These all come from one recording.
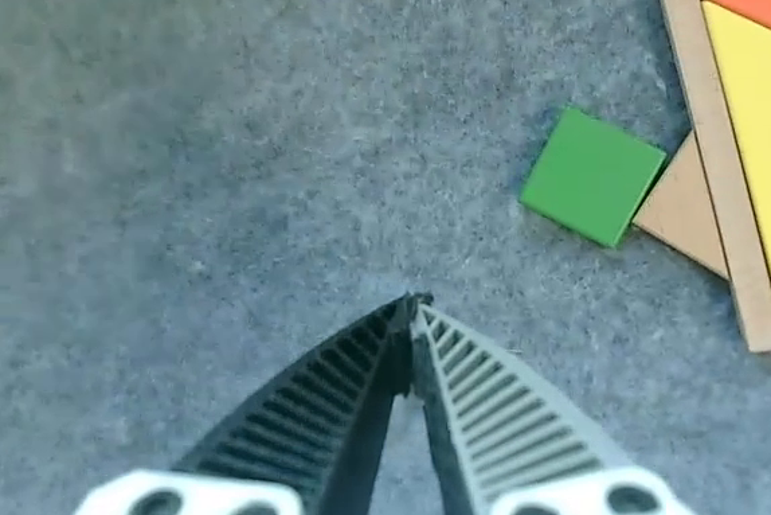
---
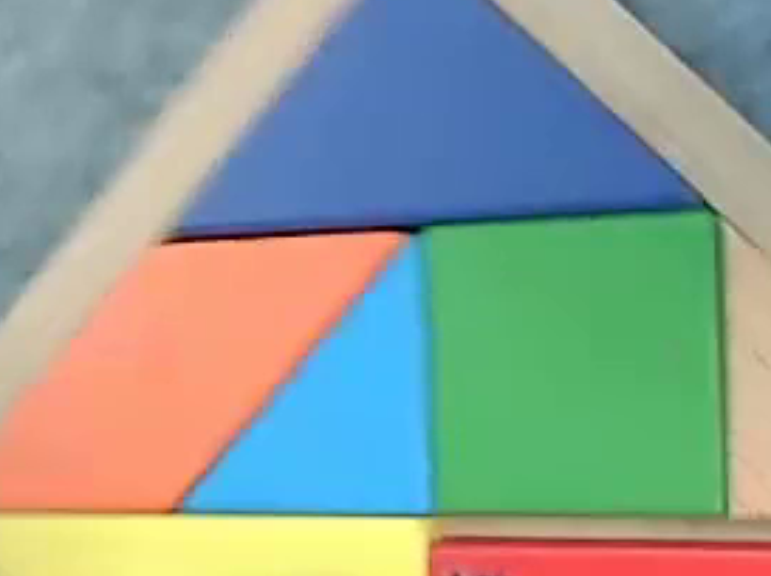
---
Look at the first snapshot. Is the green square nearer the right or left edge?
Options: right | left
right
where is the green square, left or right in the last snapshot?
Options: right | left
right
